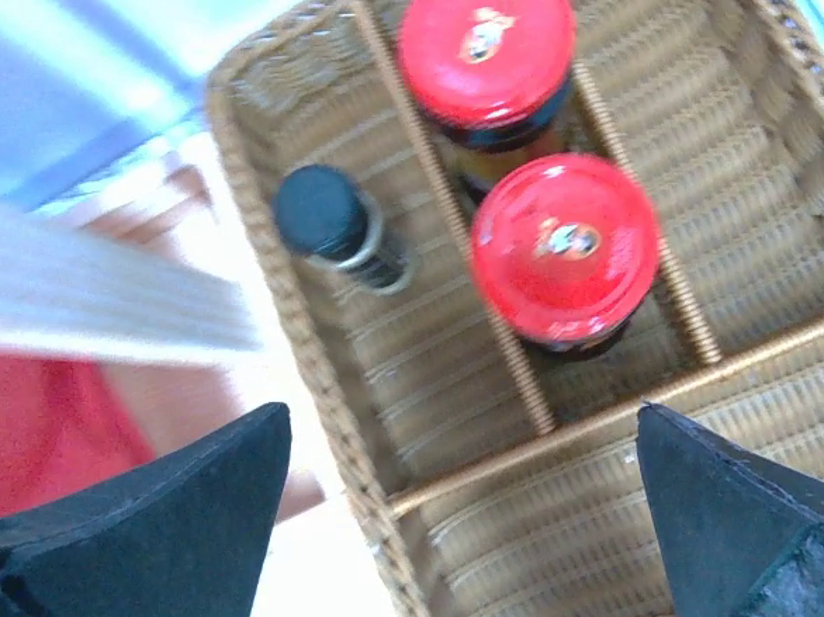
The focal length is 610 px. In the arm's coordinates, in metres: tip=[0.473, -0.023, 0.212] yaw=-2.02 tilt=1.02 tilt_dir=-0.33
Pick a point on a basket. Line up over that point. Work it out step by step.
Basket: at (809, 245)
Going straight down, the gripper lands at: (525, 420)
Offset right in the picture ≈ 0.148 m
Offset up in the picture ≈ 0.093 m
Picture right, in the arm's axes = (cos(yaw), sin(yaw)) = (cos(-2.02), sin(-2.02)) = (-0.434, -0.901)
Picture up, in the arm's axes = (-sin(yaw), cos(yaw)) = (0.901, -0.434)
Move = offset right × picture right + offset up × picture up = 0.148 × (-0.434, -0.901) + 0.093 × (0.901, -0.434) = (0.020, -0.174) m
Target = tip + move = (0.473, -0.023) + (0.020, -0.174) = (0.493, -0.197) m
Distance to move = √(0.020² + (-0.174)²) = 0.175 m
Already lined up (within 0.02 m)? 0.175 ≥ 0.02, so no
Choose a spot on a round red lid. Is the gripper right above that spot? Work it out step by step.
Round red lid: at (565, 224)
Going straight down, the gripper lands at: (525, 420)
Offset right in the picture ≈ 0.024 m
Offset up in the picture ≈ 0.068 m
Picture right, in the arm's axes = (cos(yaw), sin(yaw)) = (cos(-2.02), sin(-2.02)) = (-0.434, -0.901)
Picture up, in the arm's axes = (-sin(yaw), cos(yaw)) = (0.901, -0.434)
Move = offset right × picture right + offset up × picture up = 0.024 × (-0.434, -0.901) + 0.068 × (0.901, -0.434) = (0.051, -0.051) m
Target = tip + move = (0.473, -0.023) + (0.051, -0.051) = (0.524, -0.074) m
Distance to move = √(0.051² + (-0.051)²) = 0.072 m
Lined up (within 0.02 m)? 0.072 ≥ 0.02, so no
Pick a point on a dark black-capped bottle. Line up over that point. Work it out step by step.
Dark black-capped bottle: at (333, 232)
Going straight down, the gripper lands at: (525, 420)
Offset right in the picture ≈ -0.074 m
Offset up in the picture ≈ 0.079 m
Picture right, in the arm's axes = (cos(yaw), sin(yaw)) = (cos(-2.02), sin(-2.02)) = (-0.434, -0.901)
Picture up, in the arm's axes = (-sin(yaw), cos(yaw)) = (0.901, -0.434)
Move = offset right × picture right + offset up × picture up = -0.074 × (-0.434, -0.901) + 0.079 × (0.901, -0.434) = (0.103, 0.032) m
Target = tip + move = (0.473, -0.023) + (0.103, 0.032) = (0.576, 0.009) m
Distance to move = √(0.103² + 0.032²) = 0.108 m
Already lined up (within 0.02 m)? 0.108 ≥ 0.02, so no
